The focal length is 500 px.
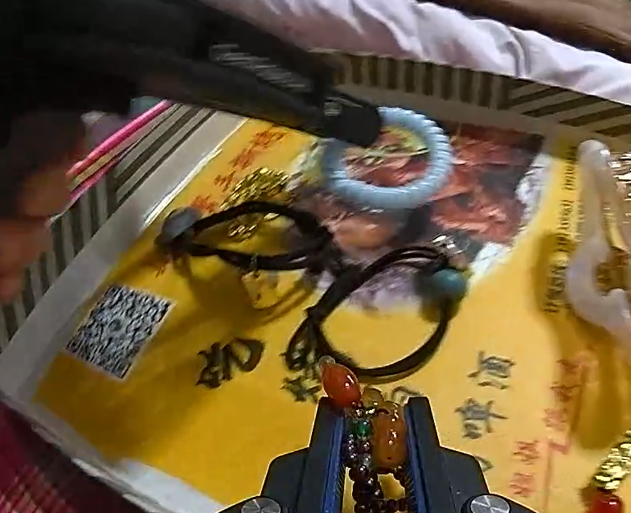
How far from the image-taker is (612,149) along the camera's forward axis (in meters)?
0.215

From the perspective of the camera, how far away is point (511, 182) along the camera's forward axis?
0.701 feet

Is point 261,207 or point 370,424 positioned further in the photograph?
point 261,207

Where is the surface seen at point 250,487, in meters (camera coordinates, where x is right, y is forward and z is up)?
(-0.021, 0.137, -0.069)

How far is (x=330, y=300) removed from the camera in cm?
17.5

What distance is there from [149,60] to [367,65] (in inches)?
7.46

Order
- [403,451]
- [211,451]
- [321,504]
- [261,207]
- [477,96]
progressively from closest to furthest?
1. [321,504]
2. [403,451]
3. [211,451]
4. [261,207]
5. [477,96]

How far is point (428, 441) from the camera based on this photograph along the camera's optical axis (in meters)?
0.090

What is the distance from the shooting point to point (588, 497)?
0.117 m

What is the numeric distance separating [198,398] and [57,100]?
108 mm

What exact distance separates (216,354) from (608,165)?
0.496ft

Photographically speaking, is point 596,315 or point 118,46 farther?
point 596,315

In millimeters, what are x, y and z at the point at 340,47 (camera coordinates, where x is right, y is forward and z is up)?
(25, 555, 251)

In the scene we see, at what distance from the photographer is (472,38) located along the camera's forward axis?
1.532 ft

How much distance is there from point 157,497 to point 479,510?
0.362ft

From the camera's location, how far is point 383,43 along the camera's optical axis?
20.39 inches

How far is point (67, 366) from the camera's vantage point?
0.178m
